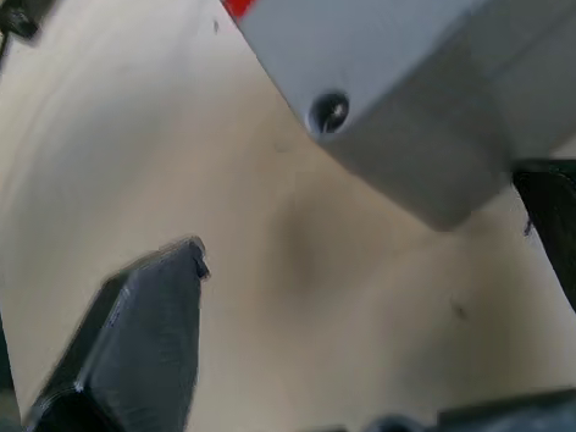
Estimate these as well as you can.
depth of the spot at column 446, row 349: 11.5 cm
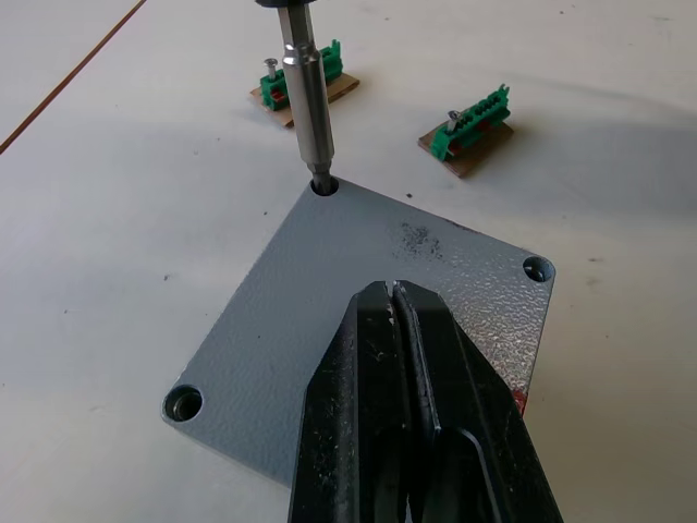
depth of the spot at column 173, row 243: 17.4 cm
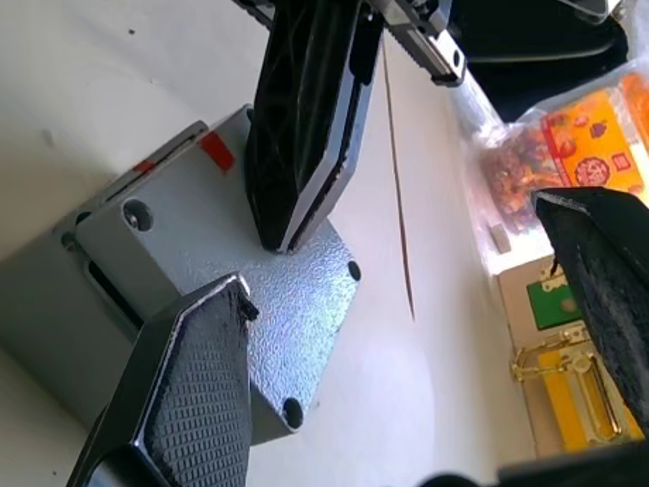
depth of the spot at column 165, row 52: 18.7 cm
